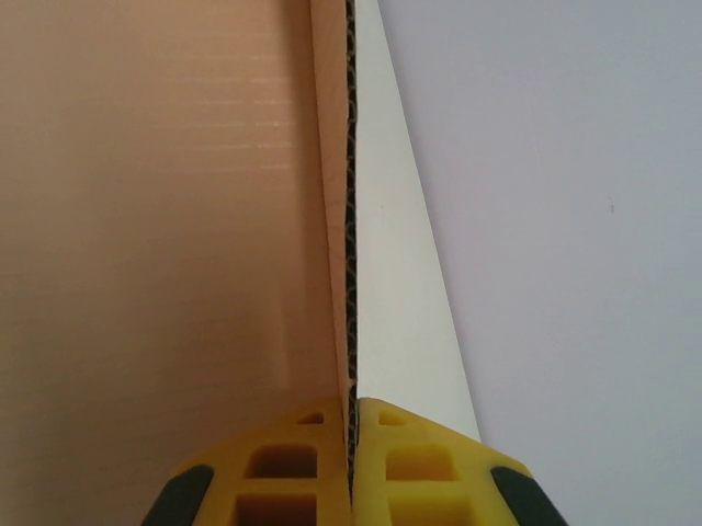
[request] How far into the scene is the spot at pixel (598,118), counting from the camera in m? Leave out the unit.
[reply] 0.381
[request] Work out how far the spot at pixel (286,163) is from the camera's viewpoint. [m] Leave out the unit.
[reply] 0.110
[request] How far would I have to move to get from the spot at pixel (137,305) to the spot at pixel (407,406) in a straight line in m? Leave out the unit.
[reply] 0.300
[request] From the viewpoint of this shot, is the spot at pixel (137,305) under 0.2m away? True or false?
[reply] true
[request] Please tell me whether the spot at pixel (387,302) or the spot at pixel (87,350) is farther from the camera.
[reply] spot at pixel (387,302)
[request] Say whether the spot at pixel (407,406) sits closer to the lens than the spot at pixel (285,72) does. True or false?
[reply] false
